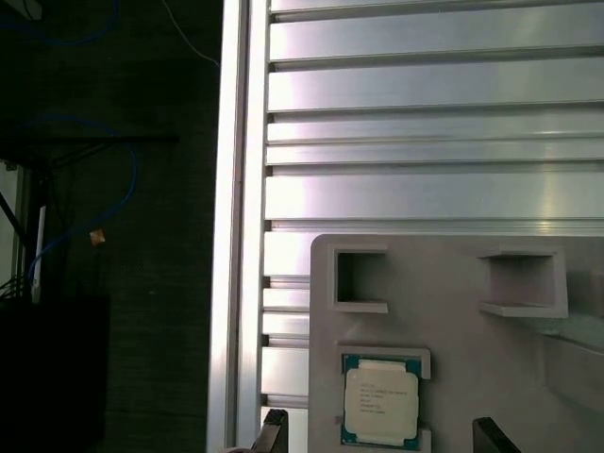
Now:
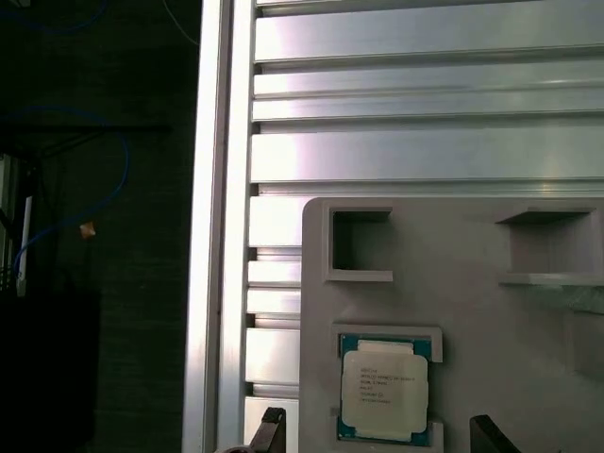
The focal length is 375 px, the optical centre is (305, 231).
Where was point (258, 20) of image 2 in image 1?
[271, 74]
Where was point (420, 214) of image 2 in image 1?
[414, 249]
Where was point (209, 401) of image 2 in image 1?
[229, 411]
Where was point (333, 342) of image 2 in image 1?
[337, 360]
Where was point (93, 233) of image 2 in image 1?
[103, 240]
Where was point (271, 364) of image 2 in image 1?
[284, 379]
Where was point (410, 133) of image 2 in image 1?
[405, 177]
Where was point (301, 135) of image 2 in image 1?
[311, 177]
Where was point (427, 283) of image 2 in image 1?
[420, 309]
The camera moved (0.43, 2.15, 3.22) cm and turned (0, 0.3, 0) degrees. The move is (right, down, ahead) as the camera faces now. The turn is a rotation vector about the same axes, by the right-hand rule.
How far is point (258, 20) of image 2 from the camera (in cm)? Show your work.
In image 1: (271, 74)
Lens distortion: small
Corrected for the turn = (271, 74) rotated by (0, -0.3, 0) degrees = (269, 74)
Disparity in y = 74 - 20 = 54 px
Pixels from centre = 74 - 231 = -157 px
Depth = (focal length × move down - pixels from centre × move ahead) / disparity = (375 × 2.15 - (-157) × 3.22) / 54 = (806.25 - (-505.54)) / 54 = 1311.79 / 54 = 24.3 cm
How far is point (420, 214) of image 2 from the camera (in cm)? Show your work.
In image 1: (414, 249)
Lens distortion: small
Corrected for the turn = (414, 249) rotated by (0, -0.3, 0) degrees = (412, 249)
Disparity in y = 249 - 214 = 35 px
Pixels from centre = 249 - 231 = 18 px
Depth = (focal length × move down - pixels from centre × move ahead) / disparity = (375 × 2.15 - 18 × 3.22) / 35 = (806.25 - 57.96) / 35 = 748.29 / 35 = 21.4 cm
